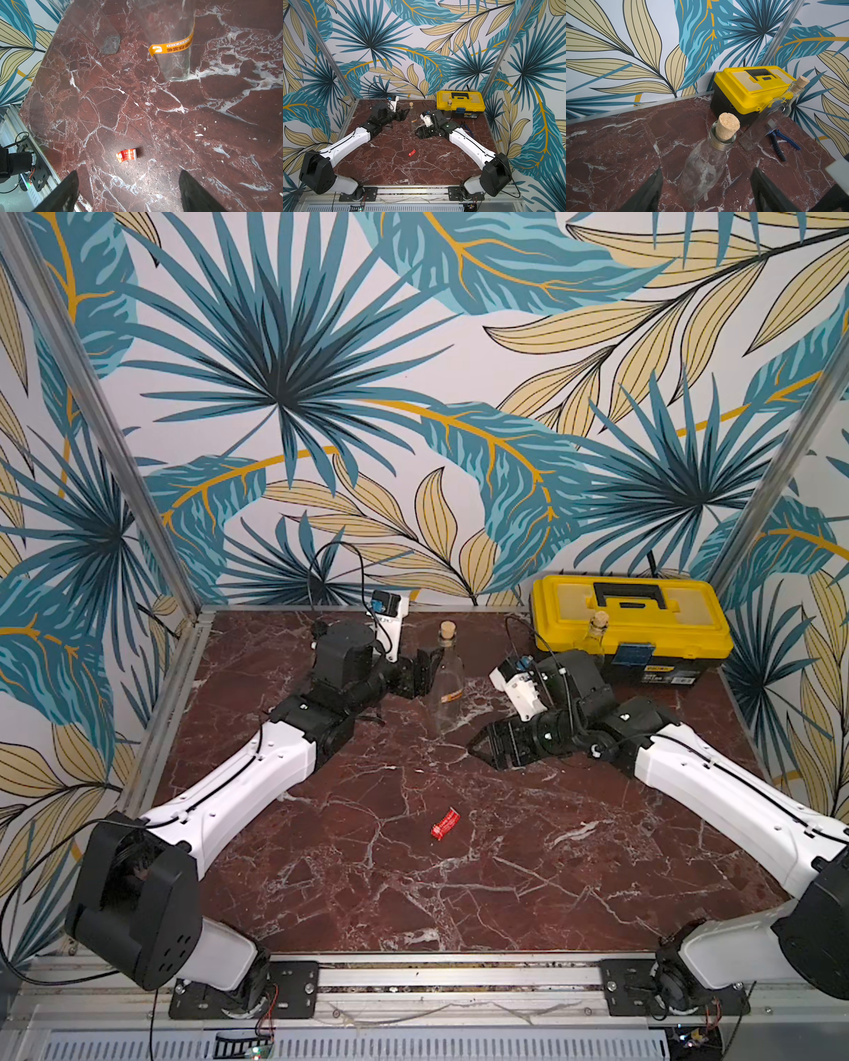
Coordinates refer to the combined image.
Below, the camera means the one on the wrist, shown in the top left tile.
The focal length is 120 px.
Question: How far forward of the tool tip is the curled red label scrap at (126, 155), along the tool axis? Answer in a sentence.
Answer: Measured along the approach axis, the fingertips are short of the curled red label scrap at (126, 155) by 5.8 inches.

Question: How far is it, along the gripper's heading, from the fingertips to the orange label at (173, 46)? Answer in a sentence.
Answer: The remaining forward travel before the fingers are even with the orange label at (173, 46) is 4.3 inches.

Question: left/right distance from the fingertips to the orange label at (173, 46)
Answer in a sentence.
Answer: The lateral move that lines the hand up with the orange label at (173, 46) is 2.2 inches right.

